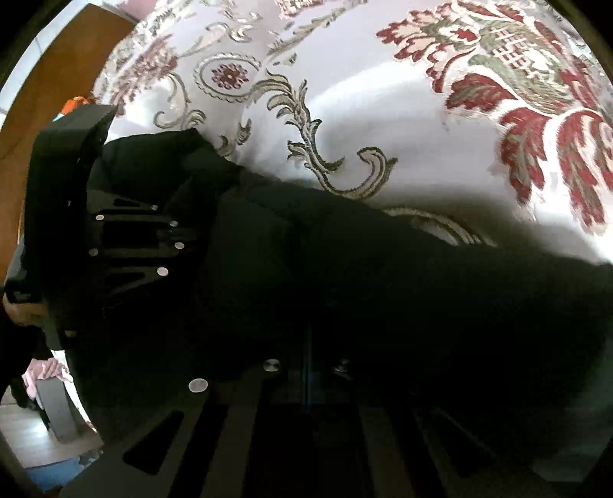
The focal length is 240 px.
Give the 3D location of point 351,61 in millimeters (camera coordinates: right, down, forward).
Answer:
(28, -123, 107)

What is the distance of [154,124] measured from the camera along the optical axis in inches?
7.38

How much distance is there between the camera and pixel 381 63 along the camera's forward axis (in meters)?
0.093

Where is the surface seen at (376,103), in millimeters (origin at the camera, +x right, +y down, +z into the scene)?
(37, -83, 102)

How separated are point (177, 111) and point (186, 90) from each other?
27 millimetres

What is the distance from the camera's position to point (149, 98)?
0.613 ft

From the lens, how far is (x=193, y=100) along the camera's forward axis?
18.3 cm

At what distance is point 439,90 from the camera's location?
0.255 feet

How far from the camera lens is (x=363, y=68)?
102mm

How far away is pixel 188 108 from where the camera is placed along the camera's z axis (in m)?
0.185

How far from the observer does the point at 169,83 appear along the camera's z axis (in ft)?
0.591

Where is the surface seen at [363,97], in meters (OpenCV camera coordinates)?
(0.032, -0.090, 0.105)

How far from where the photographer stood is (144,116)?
189 mm
